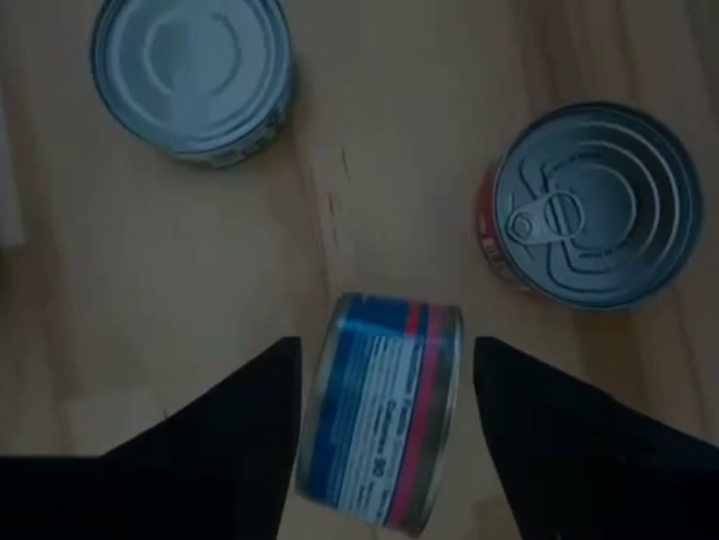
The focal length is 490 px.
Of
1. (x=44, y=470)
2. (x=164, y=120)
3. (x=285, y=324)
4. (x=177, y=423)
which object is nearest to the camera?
(x=44, y=470)

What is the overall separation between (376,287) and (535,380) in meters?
0.150

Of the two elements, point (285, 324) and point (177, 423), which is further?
point (285, 324)

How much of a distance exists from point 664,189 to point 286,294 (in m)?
0.167

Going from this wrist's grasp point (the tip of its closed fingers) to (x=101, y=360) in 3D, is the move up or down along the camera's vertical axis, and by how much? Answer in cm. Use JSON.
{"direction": "down", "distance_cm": 2.4}

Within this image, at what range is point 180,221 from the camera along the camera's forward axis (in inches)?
9.08

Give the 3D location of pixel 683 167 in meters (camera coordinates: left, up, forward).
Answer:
(-0.131, 0.042, 0.202)

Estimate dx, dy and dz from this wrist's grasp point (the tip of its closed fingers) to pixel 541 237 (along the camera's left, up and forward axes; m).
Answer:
(-0.067, 0.033, 0.092)

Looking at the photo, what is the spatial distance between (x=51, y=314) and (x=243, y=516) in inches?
8.33

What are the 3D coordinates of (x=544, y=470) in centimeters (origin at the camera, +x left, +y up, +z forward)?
(-2.9, -3.1, 7.7)

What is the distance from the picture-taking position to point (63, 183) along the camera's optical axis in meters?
0.231

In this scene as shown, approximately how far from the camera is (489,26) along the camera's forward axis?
23.5 centimetres

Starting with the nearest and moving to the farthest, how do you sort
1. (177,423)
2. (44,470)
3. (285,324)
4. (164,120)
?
(44,470)
(177,423)
(164,120)
(285,324)

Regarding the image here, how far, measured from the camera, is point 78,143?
0.760ft

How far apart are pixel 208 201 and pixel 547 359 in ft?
0.575

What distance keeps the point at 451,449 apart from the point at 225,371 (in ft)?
0.366

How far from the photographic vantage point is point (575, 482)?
0.224 ft

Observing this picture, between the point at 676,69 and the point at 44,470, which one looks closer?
the point at 44,470

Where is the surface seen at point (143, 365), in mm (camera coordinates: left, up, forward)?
(103, -45, 228)

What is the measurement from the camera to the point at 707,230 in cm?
23.3

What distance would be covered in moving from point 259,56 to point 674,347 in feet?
0.746

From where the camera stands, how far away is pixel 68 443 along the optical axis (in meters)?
0.226

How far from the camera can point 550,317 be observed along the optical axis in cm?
23.1

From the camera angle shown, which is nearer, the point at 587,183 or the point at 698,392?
the point at 587,183

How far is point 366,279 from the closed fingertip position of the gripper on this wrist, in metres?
0.122

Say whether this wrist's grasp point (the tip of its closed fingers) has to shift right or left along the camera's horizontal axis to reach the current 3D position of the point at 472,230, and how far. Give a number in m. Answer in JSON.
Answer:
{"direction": "right", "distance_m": 0.046}

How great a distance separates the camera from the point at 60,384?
0.227 m
